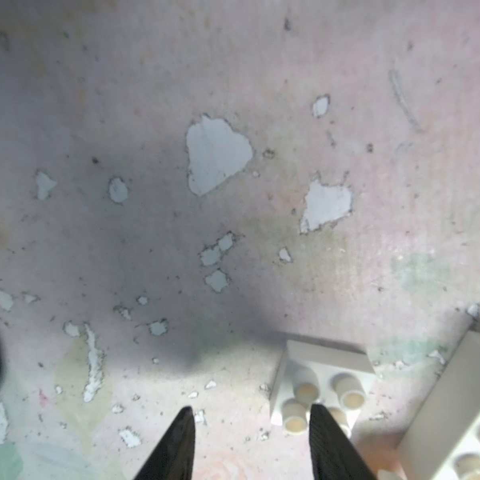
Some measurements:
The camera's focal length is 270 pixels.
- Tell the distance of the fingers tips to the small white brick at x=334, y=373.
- 3.3 cm
